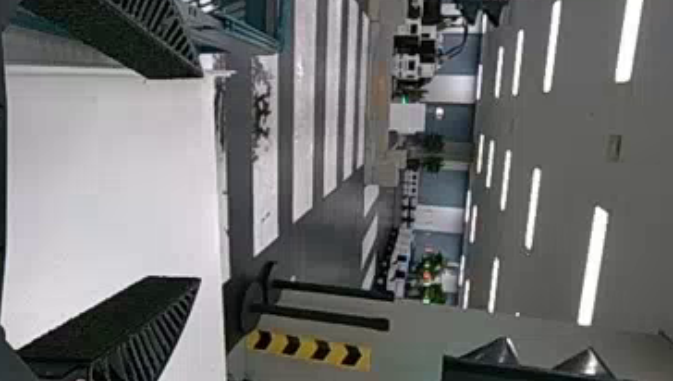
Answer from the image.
Query: How far from the point at (618, 258) is the point at (394, 8)? [feet] Format: JSON
Result: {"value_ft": 15.4}
Query: Using depth, how far is the point at (494, 294) from the point at (13, 172)? [feet] Format: JSON
Result: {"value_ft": 29.7}
Query: Range to the point at (13, 172)? [feet] Format: JSON
Result: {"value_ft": 1.0}
Query: At what distance from the camera does the point at (614, 289) appear? [feet] Format: JSON
Result: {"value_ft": 11.0}
Query: The point at (298, 54) — depth? [feet] Format: JSON
Result: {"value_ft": 10.2}
Query: Which one is more distant from the lens: the point at (618, 258) or the point at (317, 365)? Format: JSON
Result: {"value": "point at (618, 258)"}
